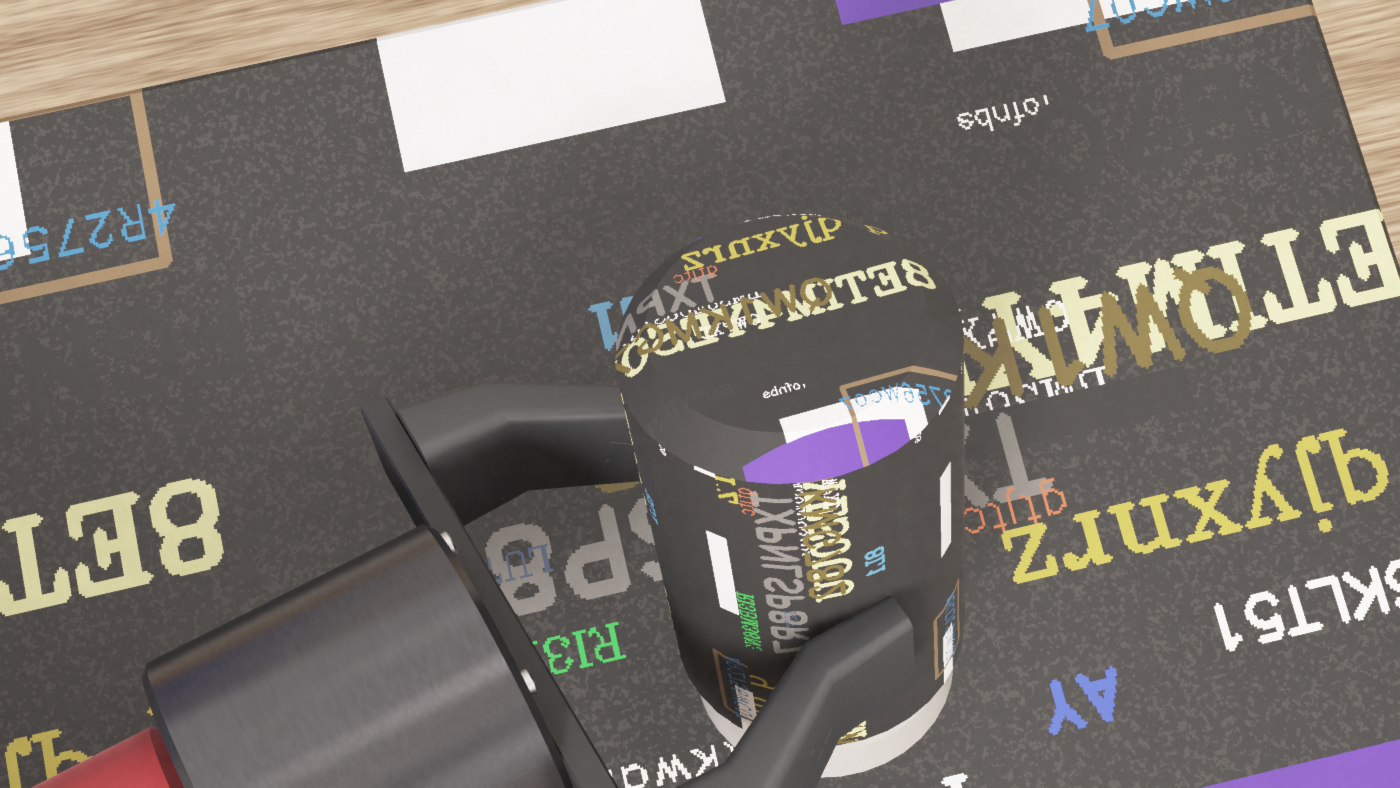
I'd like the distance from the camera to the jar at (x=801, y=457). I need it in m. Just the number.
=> 0.319
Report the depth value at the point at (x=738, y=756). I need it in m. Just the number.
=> 0.334
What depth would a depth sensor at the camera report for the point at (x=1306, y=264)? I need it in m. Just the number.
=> 0.504
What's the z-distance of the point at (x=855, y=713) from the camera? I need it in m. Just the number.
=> 0.357
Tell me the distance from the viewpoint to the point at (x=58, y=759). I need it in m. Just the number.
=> 0.473
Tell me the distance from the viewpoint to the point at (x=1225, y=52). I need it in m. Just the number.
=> 0.517
